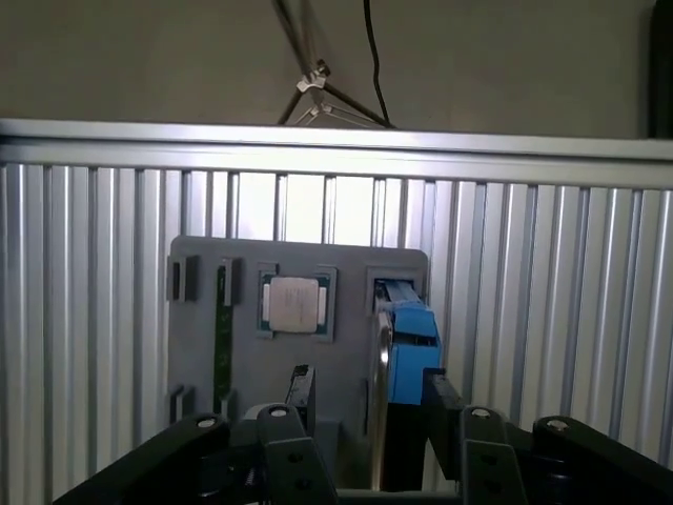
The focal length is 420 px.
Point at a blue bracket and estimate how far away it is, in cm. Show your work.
Position in the image: (416, 344)
Edges: (392, 343), (439, 339)
Size in the image = √((439 − 392)² + (343 − 339)²) = 47 px
True size ≈ 2.1 cm
Distance from the camera = focal length × true size ÷ size in the image = 420 × 2.1 ÷ 47 = 18.8 cm
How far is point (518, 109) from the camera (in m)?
1.10
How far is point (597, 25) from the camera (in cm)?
109.3
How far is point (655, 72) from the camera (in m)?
1.05
